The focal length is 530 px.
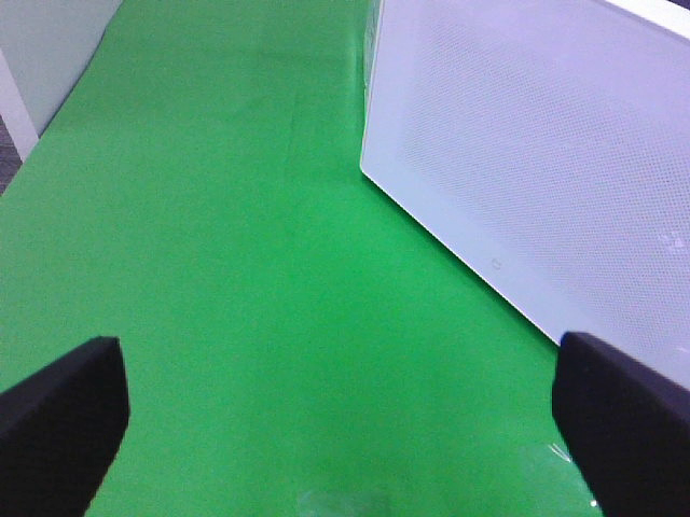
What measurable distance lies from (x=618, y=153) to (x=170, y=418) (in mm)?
338

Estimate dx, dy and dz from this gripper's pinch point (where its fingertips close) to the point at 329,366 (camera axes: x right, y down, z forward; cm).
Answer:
(-1.0, 6.9, 28.5)

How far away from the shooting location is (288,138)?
593mm

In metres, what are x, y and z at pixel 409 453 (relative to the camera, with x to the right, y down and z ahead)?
(0.045, 0.149, 0.365)

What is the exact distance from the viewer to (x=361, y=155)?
53.9 cm

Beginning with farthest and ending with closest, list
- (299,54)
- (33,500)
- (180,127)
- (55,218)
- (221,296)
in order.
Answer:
1. (299,54)
2. (180,127)
3. (55,218)
4. (221,296)
5. (33,500)

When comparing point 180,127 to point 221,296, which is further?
point 180,127

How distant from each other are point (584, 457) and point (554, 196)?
0.938ft

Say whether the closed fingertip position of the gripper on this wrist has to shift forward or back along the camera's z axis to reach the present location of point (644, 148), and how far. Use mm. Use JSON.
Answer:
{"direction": "forward", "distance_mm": 185}

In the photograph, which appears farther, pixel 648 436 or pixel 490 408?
pixel 490 408

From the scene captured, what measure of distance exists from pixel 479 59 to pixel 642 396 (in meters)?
0.324

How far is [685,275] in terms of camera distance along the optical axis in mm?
317

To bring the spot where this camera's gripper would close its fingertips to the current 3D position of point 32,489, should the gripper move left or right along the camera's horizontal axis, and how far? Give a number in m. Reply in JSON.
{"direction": "left", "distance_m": 0.050}

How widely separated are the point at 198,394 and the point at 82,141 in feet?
1.086

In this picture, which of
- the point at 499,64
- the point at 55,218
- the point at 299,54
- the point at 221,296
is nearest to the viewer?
the point at 499,64

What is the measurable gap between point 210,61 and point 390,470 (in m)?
0.544

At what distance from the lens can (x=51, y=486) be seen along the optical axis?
9.1 cm

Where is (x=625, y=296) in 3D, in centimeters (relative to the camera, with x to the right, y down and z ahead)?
(18.7, 4.1, 35.6)

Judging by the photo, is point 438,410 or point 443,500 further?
point 438,410

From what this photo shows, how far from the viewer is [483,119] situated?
39.2cm

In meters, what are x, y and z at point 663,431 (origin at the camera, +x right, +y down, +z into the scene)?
(0.051, 0.031, 0.086)

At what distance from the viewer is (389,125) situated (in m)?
0.484

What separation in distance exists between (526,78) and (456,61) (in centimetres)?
6.1

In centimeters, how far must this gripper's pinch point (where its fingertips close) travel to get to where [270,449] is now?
27.0

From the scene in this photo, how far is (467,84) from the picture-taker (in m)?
0.392

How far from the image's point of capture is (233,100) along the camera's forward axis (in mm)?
635

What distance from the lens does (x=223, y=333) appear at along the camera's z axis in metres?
0.420
